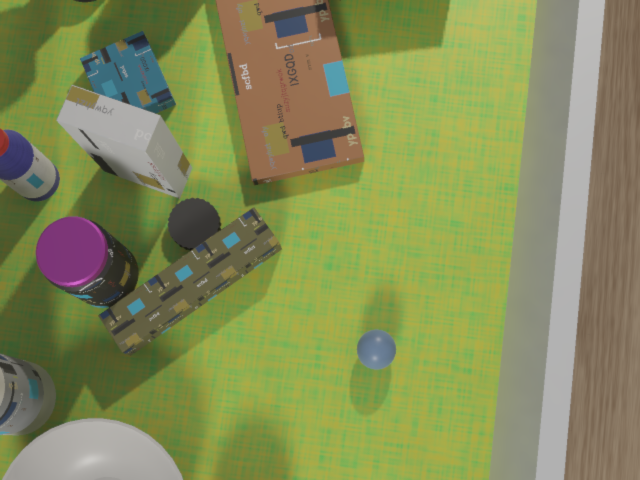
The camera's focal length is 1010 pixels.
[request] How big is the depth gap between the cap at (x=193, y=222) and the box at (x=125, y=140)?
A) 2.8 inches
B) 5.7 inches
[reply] B) 5.7 inches
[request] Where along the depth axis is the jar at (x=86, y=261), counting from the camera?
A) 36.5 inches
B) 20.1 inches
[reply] A) 36.5 inches
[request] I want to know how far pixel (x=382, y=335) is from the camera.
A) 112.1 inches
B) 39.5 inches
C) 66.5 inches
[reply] B) 39.5 inches
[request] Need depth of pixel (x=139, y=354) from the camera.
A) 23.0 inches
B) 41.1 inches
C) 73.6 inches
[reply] B) 41.1 inches
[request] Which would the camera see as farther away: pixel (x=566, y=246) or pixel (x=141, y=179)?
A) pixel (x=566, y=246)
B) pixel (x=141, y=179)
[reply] B) pixel (x=141, y=179)
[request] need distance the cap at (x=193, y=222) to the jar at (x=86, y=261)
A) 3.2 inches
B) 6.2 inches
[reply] B) 6.2 inches
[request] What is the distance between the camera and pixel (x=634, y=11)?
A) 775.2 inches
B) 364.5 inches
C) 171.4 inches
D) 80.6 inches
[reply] D) 80.6 inches
